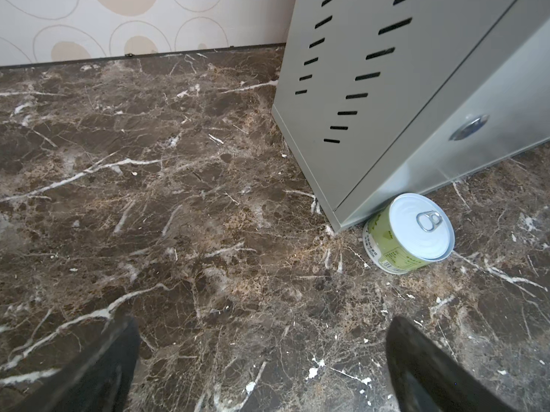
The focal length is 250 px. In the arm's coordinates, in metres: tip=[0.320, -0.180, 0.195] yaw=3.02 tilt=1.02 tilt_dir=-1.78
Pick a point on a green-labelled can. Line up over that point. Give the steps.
Green-labelled can: pixel (407, 236)
Where the gripper would land: (233, 345)
Gap right in the picture ≈ 0.179 m
Gap up in the picture ≈ 0.092 m
Picture right, in the arm's axes = (cos(yaw), sin(yaw)) = (cos(3.02), sin(3.02)) = (-0.993, 0.121)
Picture up, in the arm's axes = (-sin(yaw), cos(yaw)) = (-0.121, -0.993)
Move = gap right × picture right + gap up × picture up = 0.179 × (-0.993, 0.121) + 0.092 × (-0.121, -0.993) = (-0.189, -0.070) m
New position = tip + move = (0.320, -0.180) + (-0.189, -0.070) = (0.131, -0.250) m
Length of the move = √((-0.189)² + (-0.070)²) = 0.202 m
Lined up before the move (within 0.02 m)? 0.202 ≥ 0.02, so no
